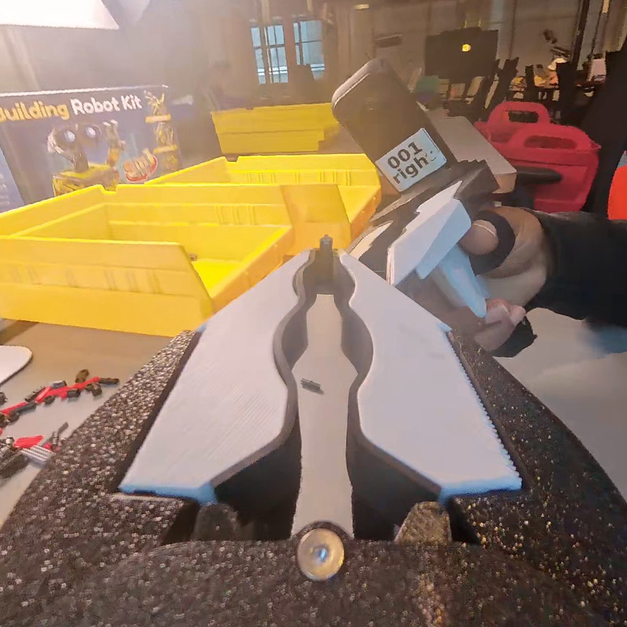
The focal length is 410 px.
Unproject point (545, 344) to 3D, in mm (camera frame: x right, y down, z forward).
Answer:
(197, 26, 334)

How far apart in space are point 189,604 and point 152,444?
2.9 cm

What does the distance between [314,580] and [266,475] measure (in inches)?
0.80

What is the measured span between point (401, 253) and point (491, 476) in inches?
4.22

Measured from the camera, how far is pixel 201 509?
0.063m

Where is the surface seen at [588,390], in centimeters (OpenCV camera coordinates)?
(19.9, 5.5, 28.4)

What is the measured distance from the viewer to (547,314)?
0.369m

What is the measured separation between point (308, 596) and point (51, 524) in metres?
0.039

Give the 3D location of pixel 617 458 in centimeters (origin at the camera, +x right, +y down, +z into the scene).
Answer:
(18.0, 8.5, 23.4)

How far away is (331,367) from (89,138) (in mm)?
517

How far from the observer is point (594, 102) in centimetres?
108.7

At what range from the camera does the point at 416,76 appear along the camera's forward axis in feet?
13.257

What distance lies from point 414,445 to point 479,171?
176 millimetres

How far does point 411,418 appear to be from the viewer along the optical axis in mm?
75

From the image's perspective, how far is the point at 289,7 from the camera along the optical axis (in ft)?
14.636

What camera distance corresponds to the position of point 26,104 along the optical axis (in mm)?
529

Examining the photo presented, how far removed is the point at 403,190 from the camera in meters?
0.285

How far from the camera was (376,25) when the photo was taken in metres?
4.758
